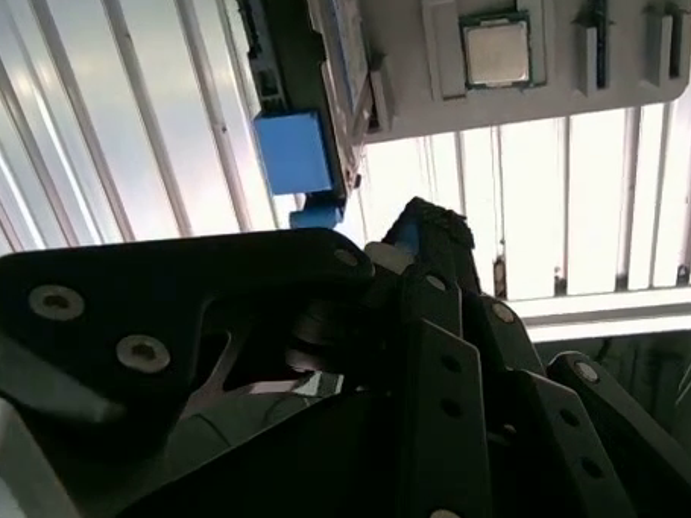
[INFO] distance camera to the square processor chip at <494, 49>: 307 mm.
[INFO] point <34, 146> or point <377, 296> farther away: Point <34, 146>.
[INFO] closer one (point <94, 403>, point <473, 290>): Point <94, 403>.
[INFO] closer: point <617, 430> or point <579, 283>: Point <617, 430>.
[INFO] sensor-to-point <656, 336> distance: 1348 mm.
